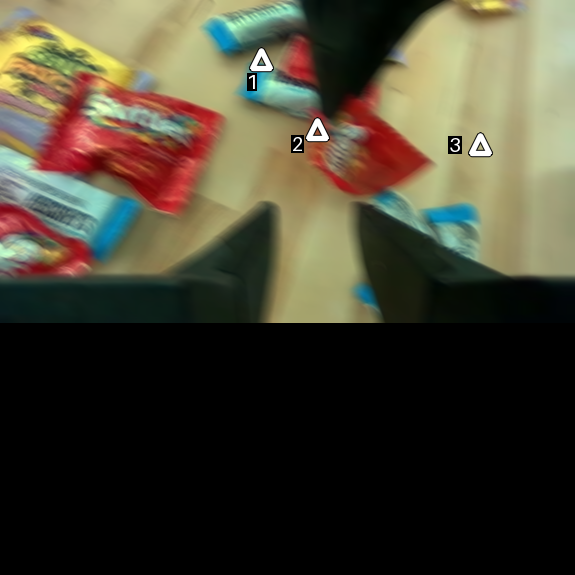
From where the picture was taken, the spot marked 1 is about 215 millimetres away.
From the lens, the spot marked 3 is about 241 millimetres away.
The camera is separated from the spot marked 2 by 163 millimetres.
